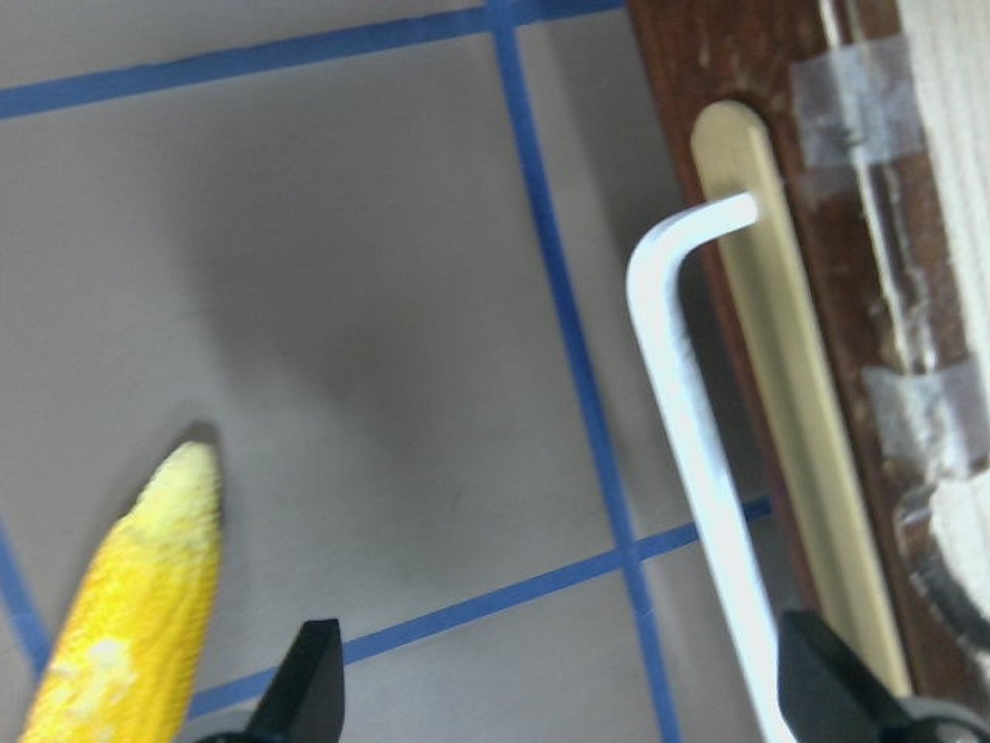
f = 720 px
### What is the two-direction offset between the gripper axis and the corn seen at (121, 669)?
You'd move 5.7 inches to the left and 2.2 inches down.

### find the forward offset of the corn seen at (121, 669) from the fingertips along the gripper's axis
3.3 inches along the approach axis.

